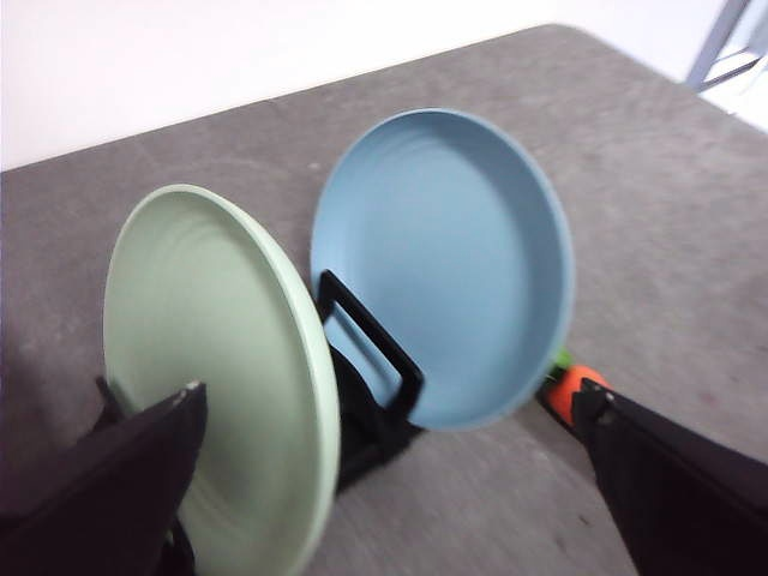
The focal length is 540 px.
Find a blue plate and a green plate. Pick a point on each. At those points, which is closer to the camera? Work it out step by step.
Blue plate: at (444, 265), depth ≈ 36.1 cm
Green plate: at (217, 361), depth ≈ 29.5 cm
Compare the depths: 29.5 < 36.1
Closer to the camera: green plate
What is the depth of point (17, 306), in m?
0.421
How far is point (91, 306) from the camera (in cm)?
42.8
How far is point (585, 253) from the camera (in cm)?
53.6
